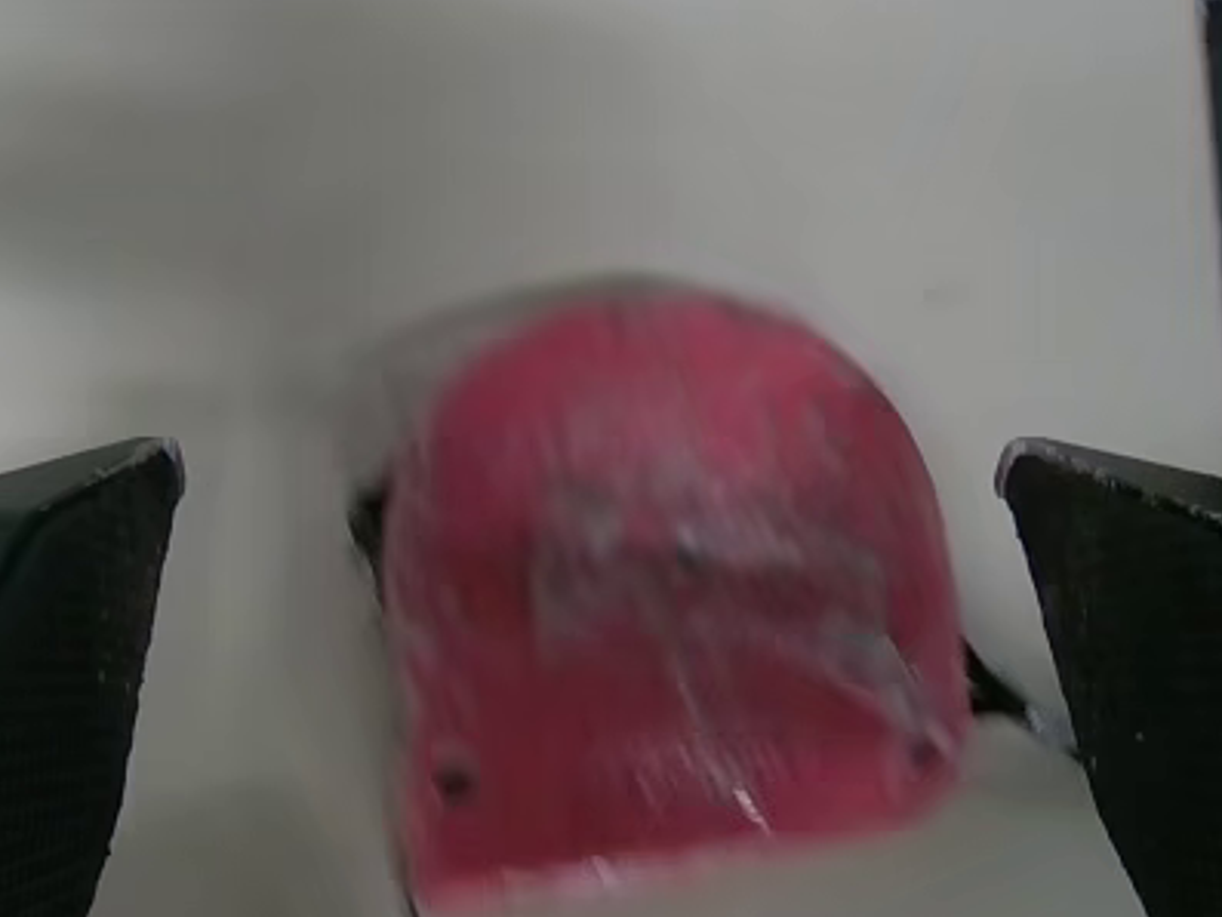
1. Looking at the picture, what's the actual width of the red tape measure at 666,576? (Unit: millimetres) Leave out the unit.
52
